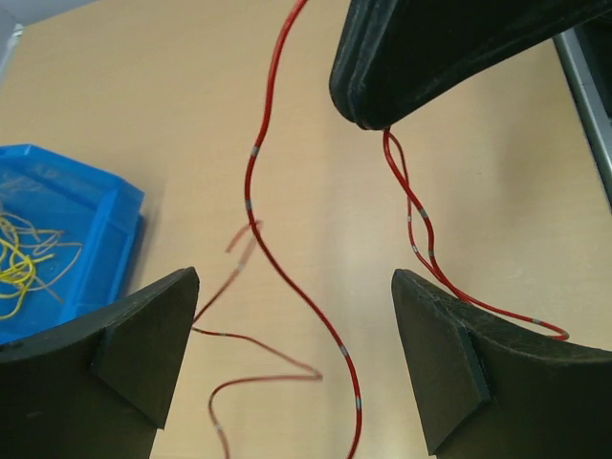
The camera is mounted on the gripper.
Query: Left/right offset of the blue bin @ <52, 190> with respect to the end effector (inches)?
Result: left by 9.1
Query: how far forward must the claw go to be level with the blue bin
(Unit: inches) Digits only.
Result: 6.6
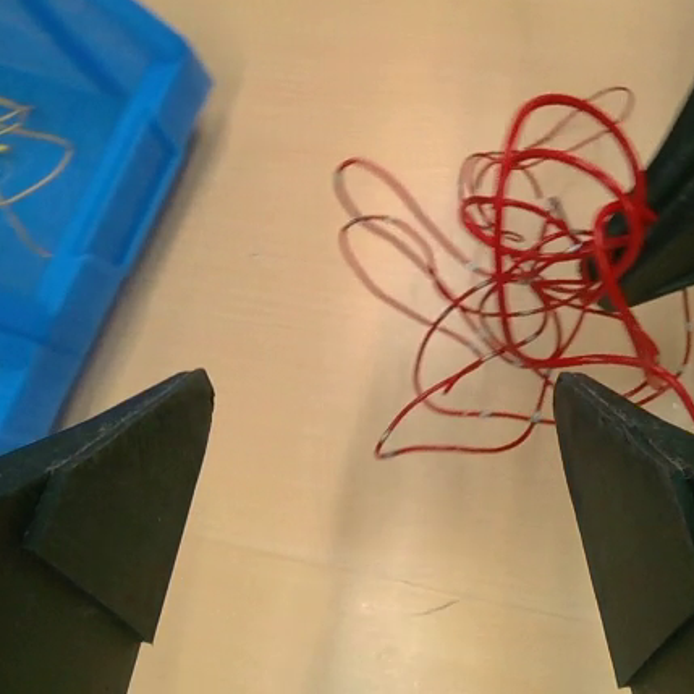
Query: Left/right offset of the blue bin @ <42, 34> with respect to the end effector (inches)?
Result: left by 6.7
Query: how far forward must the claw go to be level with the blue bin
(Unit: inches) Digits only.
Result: 8.6
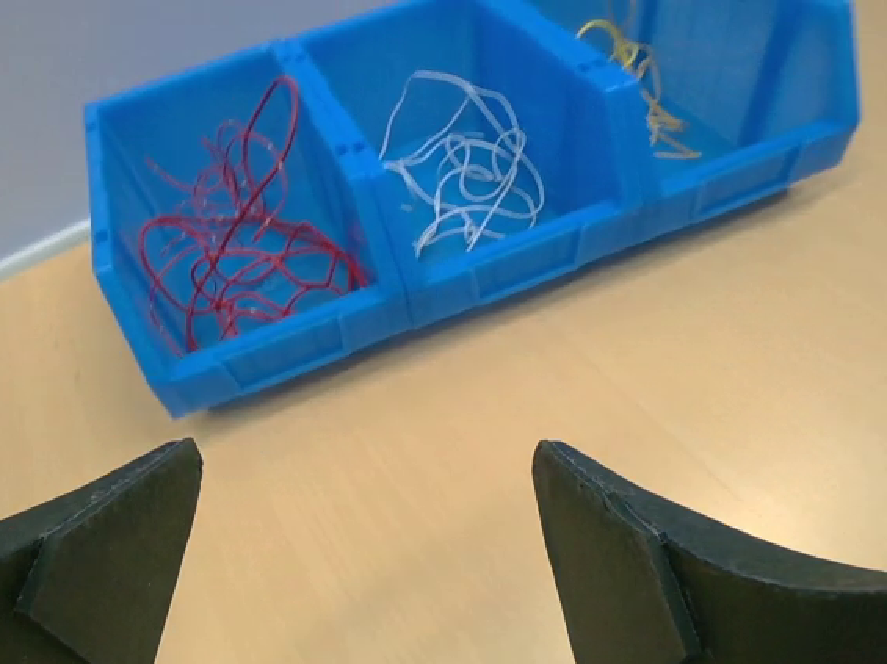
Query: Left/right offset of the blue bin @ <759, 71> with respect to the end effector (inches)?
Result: right by 10.2
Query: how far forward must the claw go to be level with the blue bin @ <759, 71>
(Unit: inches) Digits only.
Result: 13.6
